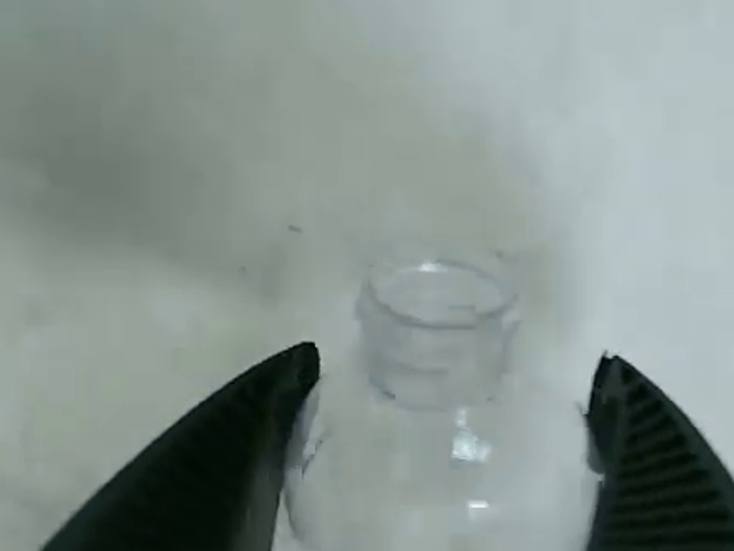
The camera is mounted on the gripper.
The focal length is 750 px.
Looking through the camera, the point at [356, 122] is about 124 mm away.
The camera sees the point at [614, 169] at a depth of 121 mm.
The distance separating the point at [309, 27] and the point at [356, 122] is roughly 16 mm.
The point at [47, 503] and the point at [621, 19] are 156 mm apart.
